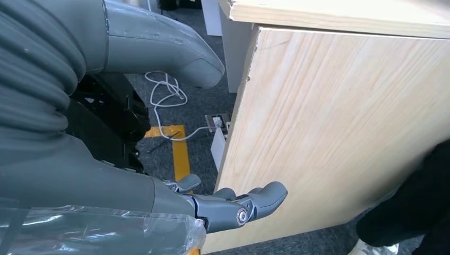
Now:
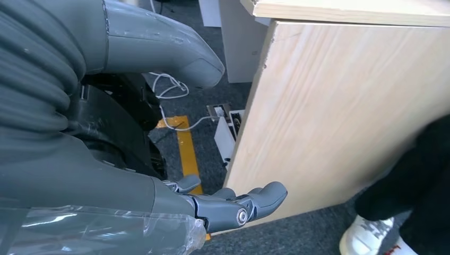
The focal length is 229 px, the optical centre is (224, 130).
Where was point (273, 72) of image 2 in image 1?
[258, 84]
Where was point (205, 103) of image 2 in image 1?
[203, 113]
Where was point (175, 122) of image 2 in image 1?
[171, 132]
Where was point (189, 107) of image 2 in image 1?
[186, 116]
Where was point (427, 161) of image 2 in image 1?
[437, 186]
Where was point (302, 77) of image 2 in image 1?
[293, 91]
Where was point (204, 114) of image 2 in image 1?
[201, 124]
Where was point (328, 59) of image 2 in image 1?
[322, 72]
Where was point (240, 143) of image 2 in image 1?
[226, 161]
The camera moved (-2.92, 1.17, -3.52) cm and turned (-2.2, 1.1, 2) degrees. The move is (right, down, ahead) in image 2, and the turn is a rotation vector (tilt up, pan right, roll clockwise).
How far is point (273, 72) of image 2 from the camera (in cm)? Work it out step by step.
In image 1: (258, 84)
Lens distortion: small
Without the rotation = (258, 84) rotated by (2.2, -1.1, -2) degrees = (252, 74)
Shift in x = 252 − 273 = -21 px
Pixels from centre = 252 − 224 = 28 px
Depth = (focal length × move right − pixels from centre × move ahead) / shift = (229 × (-2.92) − 28 × (-3.52)) / (-21) = (-668.68 − (-98.56)) / (-21) = -570.12 / (-21) = 27.1 cm
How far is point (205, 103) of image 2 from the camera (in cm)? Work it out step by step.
In image 1: (203, 113)
Lens distortion: small
Without the rotation = (203, 113) rotated by (2.2, -1.1, -2) degrees = (198, 105)
Shift in x = 198 − 205 = -7 px, too small to triangulate
Depth ≈ 112.0 cm
